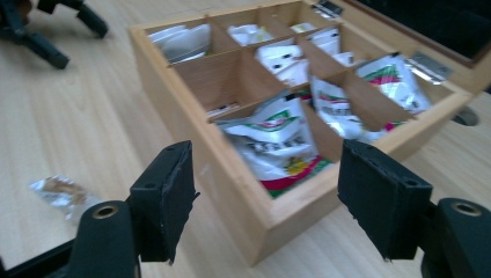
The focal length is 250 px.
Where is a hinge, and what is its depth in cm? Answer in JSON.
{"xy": [429, 68], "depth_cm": 24.2}
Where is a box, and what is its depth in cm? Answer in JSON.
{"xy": [264, 226], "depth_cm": 12.8}
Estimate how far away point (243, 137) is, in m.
0.172
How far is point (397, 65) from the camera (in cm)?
24.8
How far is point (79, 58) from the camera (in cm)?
32.1
